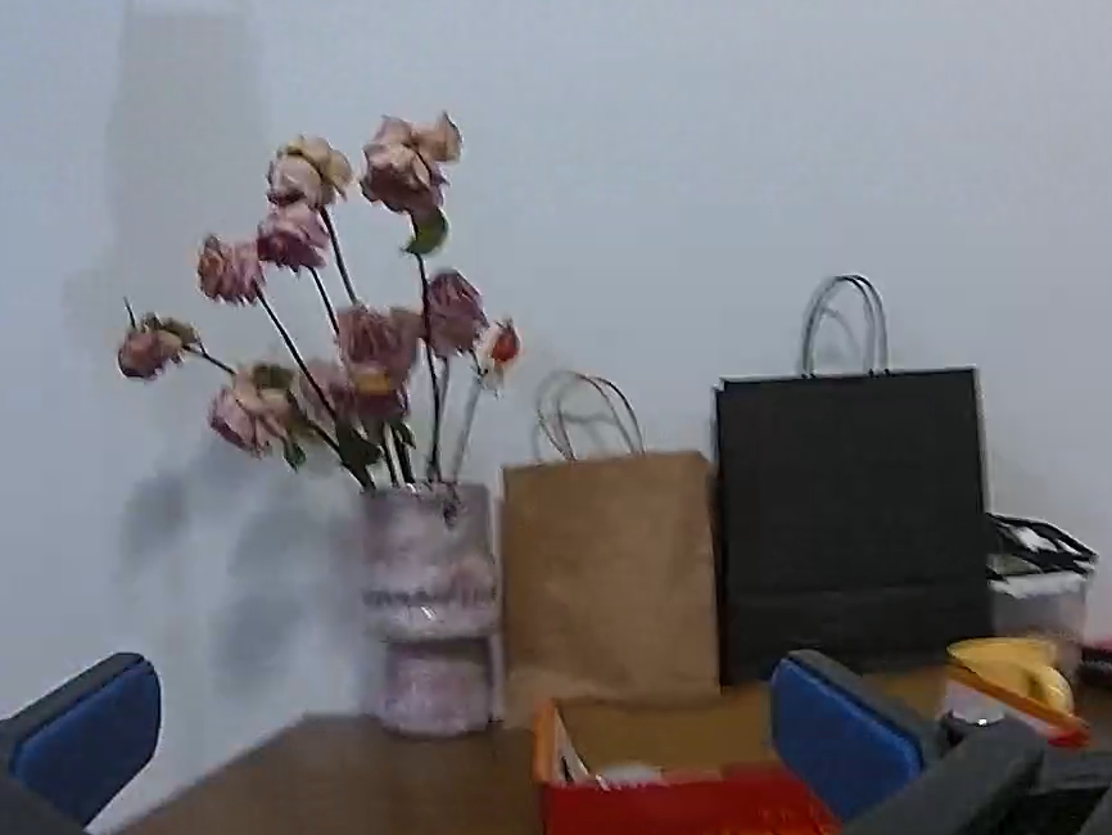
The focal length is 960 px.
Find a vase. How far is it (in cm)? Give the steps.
Location: (433, 585)
Opposite edges: (365, 610), (496, 610)
Span in the image = 496 - 365 = 131 px
Actual span ≈ 12.2 cm
Depth = focal length * actual span / span in the image = 960 * 12.2 / 131 = 89.4 cm
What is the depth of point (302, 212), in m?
0.793
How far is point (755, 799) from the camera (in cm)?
46.7
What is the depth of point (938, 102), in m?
0.914
